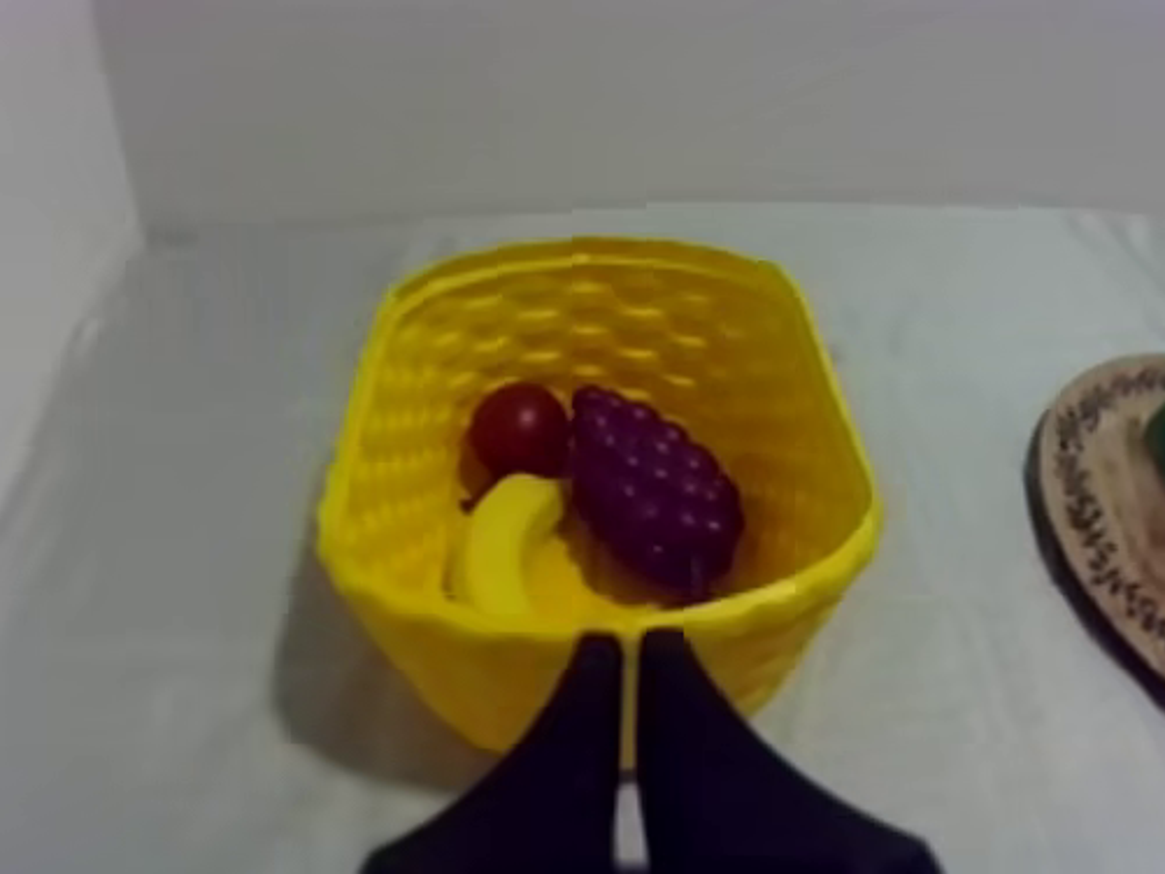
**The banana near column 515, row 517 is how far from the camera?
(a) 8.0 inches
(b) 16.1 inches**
(b)

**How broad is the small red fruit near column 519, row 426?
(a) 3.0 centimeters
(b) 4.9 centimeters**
(b)

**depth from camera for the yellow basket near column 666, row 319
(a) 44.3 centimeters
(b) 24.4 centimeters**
(a)

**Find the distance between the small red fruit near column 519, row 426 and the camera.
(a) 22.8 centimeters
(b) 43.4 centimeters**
(b)

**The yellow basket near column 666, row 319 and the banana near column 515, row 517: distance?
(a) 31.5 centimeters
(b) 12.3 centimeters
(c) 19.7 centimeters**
(b)

